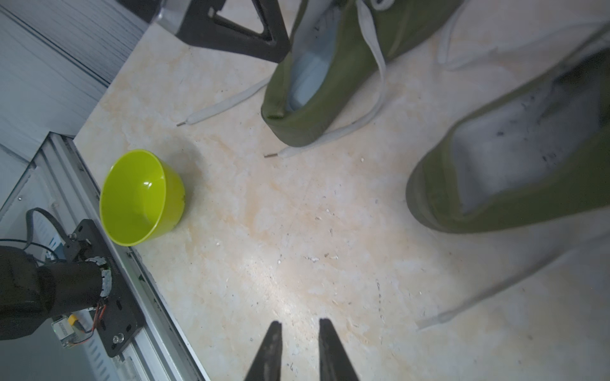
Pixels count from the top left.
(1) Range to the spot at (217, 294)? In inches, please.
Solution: 10.6 in
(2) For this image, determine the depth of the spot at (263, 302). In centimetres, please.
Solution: 24.9 cm
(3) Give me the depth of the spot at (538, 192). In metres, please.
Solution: 0.138 m
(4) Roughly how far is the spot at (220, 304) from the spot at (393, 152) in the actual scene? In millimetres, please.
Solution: 261 mm
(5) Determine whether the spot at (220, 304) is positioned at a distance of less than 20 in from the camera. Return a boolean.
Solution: true
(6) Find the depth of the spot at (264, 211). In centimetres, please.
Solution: 26.2 cm
